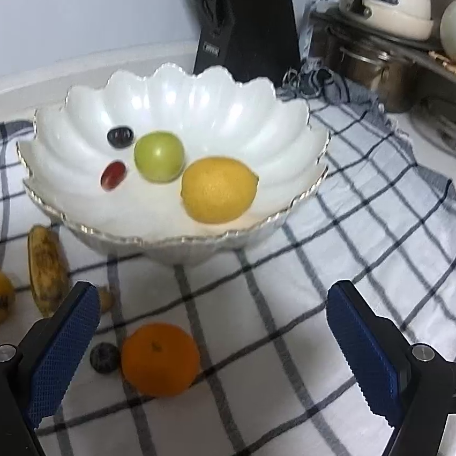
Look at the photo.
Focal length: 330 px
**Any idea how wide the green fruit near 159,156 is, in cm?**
5.0 centimeters

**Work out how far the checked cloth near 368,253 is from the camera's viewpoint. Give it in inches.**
10.9 inches

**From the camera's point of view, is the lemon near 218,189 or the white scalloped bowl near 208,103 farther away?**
the white scalloped bowl

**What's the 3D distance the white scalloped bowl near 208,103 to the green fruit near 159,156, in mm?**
124 millimeters

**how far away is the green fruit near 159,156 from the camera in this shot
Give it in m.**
0.304 meters

